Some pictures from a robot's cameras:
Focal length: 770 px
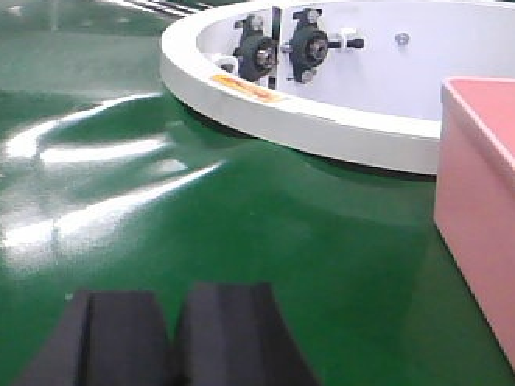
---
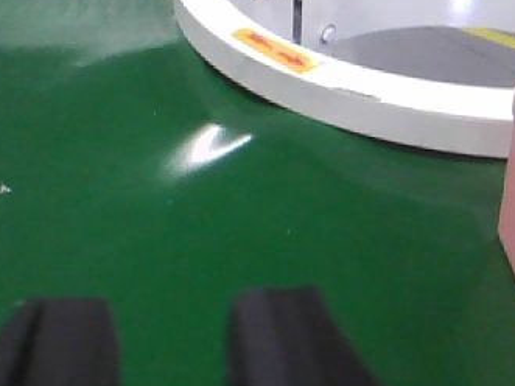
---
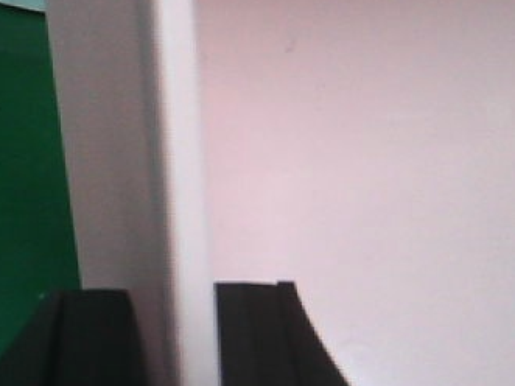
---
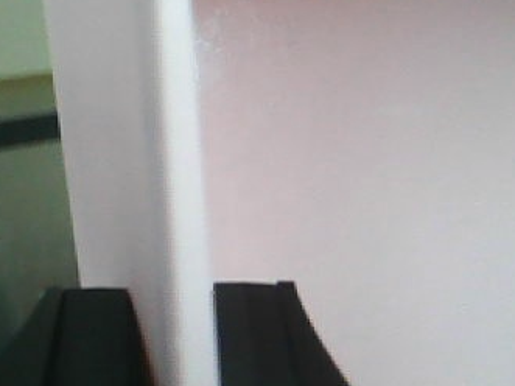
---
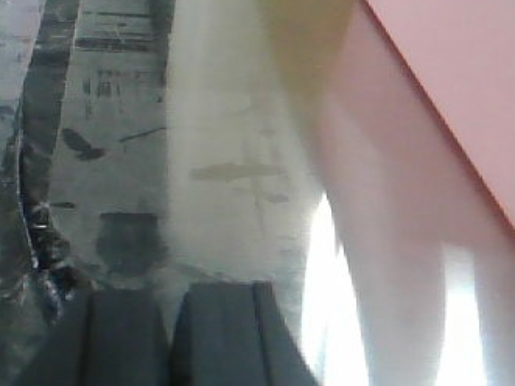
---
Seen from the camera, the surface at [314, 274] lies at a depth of 22.2cm.
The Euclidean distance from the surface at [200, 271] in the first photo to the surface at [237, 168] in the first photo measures 15.8cm.
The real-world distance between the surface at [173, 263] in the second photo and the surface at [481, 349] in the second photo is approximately 17.8cm.
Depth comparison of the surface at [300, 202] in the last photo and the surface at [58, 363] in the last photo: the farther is the surface at [300, 202] in the last photo.
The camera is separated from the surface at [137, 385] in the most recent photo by 8.3cm.
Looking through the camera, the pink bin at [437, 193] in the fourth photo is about 22.4cm away.
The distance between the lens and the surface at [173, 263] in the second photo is 47.3cm.
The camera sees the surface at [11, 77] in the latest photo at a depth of 29.3cm.
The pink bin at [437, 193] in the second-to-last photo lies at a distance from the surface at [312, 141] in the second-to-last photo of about 3.9cm.
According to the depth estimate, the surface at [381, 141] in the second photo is 57.2cm from the camera.
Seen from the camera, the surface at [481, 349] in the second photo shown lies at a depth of 42.9cm.
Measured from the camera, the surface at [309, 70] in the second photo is 57.9cm away.
